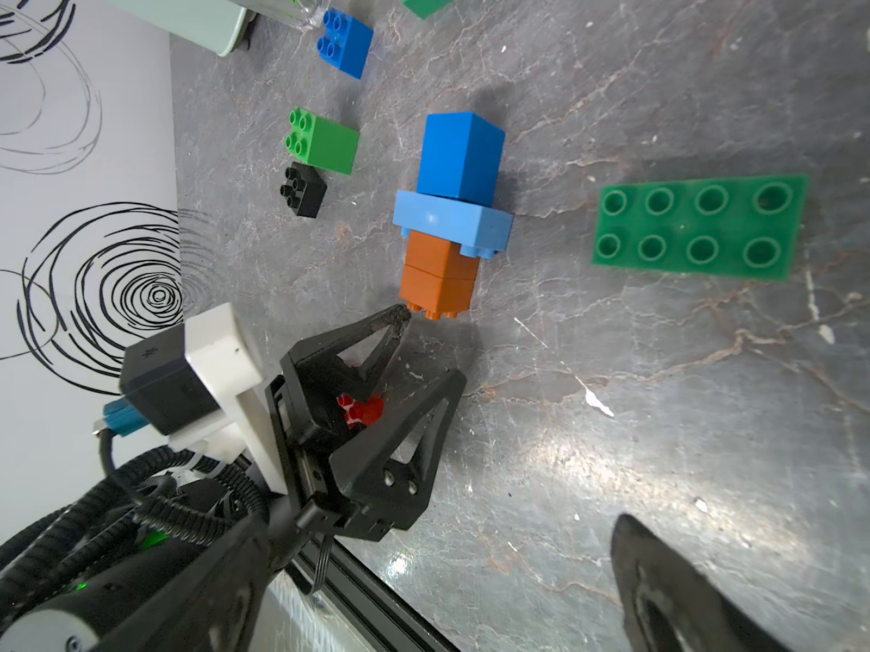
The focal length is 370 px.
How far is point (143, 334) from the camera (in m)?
0.653
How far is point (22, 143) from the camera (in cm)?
52.7
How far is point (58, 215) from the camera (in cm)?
56.2
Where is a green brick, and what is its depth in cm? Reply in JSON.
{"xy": [720, 227], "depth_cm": 12.9}
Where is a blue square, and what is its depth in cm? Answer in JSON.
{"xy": [463, 148], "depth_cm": 18.6}
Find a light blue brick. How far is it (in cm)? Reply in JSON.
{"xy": [463, 223], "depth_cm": 18.8}
